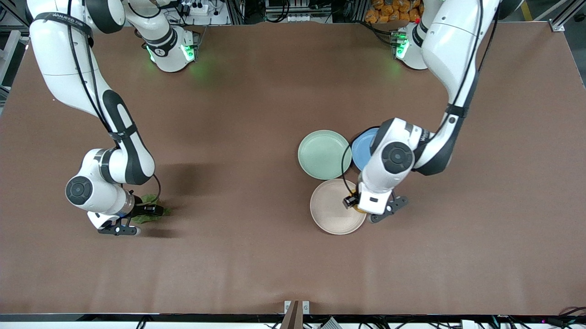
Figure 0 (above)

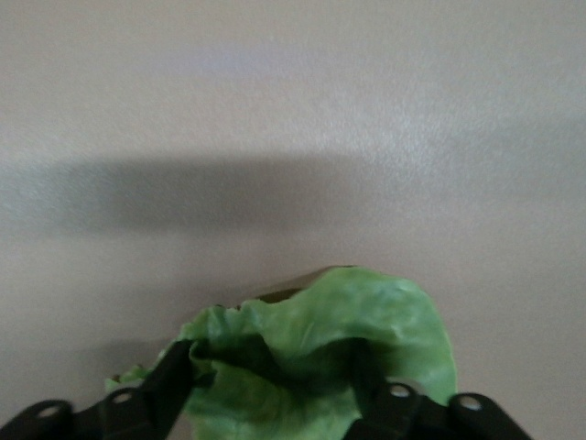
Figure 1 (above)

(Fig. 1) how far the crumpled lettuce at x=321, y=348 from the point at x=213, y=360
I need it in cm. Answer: 4.0 centimetres
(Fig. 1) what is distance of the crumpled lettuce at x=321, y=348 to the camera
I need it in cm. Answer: 12.6 centimetres
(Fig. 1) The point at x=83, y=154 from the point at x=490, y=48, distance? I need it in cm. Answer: 15.9 centimetres
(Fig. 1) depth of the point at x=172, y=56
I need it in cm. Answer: 13.1 centimetres
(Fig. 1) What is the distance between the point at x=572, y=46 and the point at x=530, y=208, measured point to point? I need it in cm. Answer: 6.1 centimetres
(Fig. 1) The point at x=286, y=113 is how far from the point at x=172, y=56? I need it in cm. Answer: 4.7 centimetres
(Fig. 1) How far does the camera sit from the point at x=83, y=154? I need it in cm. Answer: 13.7 centimetres
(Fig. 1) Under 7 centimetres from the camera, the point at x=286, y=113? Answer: Nope
